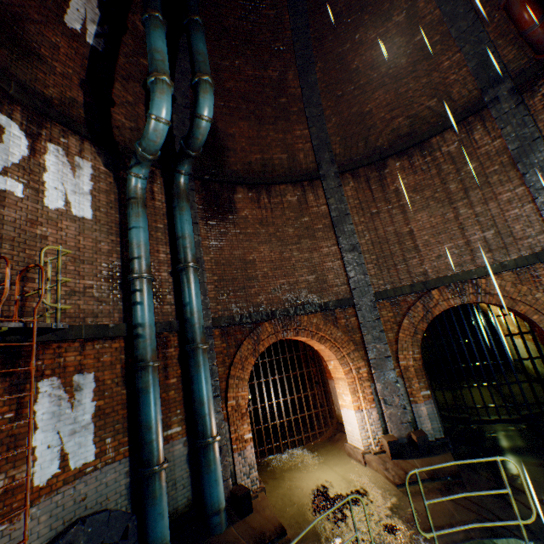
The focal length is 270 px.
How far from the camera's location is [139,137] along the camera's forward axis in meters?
8.21

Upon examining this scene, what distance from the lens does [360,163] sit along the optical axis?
1027 centimetres

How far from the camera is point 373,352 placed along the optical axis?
8.64 meters

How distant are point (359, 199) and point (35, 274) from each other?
959cm

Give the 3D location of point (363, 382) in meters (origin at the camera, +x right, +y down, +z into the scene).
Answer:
(2.86, 3.45, 8.52)

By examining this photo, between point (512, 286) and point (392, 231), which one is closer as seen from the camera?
point (512, 286)

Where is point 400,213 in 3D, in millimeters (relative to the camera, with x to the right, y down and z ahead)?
(4520, -2044, 9547)

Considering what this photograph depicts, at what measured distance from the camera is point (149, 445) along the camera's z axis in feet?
17.8

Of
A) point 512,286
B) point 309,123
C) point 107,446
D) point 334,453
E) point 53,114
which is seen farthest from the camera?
point 309,123

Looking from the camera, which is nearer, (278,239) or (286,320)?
(286,320)

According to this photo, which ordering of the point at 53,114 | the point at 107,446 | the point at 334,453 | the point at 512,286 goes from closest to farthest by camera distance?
1. the point at 107,446
2. the point at 53,114
3. the point at 512,286
4. the point at 334,453

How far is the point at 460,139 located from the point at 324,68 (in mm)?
5683

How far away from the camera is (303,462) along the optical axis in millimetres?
9438

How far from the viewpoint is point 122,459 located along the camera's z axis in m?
5.47

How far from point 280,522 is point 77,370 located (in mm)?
5393

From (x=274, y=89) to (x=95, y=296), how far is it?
9.84 metres

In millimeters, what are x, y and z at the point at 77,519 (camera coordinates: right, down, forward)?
(-3277, 4181, 4590)

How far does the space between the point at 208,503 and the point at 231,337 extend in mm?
3780

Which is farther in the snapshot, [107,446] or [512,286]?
[512,286]

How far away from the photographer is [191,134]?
7129mm

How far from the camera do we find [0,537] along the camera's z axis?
3.81 m

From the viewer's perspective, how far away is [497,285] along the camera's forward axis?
7840mm

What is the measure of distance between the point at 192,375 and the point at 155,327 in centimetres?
148
